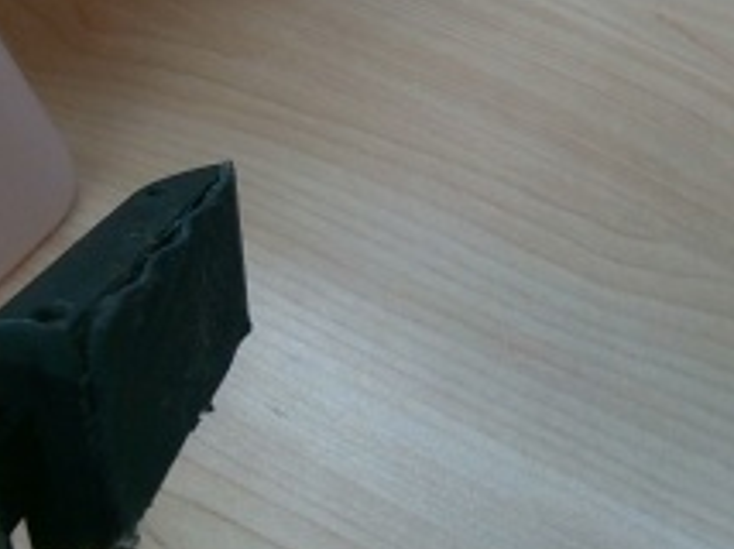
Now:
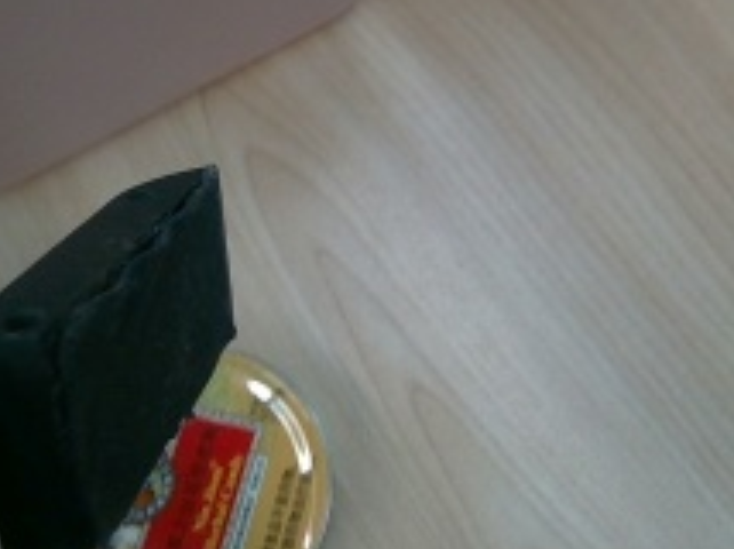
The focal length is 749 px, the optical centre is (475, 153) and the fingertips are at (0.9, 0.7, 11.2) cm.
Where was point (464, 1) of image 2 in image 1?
[198, 149]
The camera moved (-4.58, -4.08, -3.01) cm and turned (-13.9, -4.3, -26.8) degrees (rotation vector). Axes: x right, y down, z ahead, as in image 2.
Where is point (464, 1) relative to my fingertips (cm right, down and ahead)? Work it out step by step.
Match in image 1: (198, 149)
Lens distortion: small
Without the rotation = (198, 149) rotated by (13.9, 4.3, 26.8) degrees = (321, -145)
Shift in y = -145 - 1 = -146 px
Pixels from centre = -145 - 153 = -298 px
Depth = (focal length * move down - pixels from centre * move ahead) / shift = (749 * (-4.08) - (-298) * (-3.01)) / (-146) = (-3055.92 - 896.98) / (-146) = -3952.9 / (-146) = 27.1 cm
Right of the camera = (x - centre x) * depth / focal length = (464 - 475) * 27.1 / 749 = -0.4 cm
Down from the camera = (y - centre y) * depth / focal length = (1 - 153) * 27.1 / 749 = -5.5 cm
Offset = (right, down, depth) - fingertips = (-0.4, -5.5, 27.1) - (0.9, 0.7, 11.2) = (-1.3, -6.2, 15.9) cm
Between the fingers? no
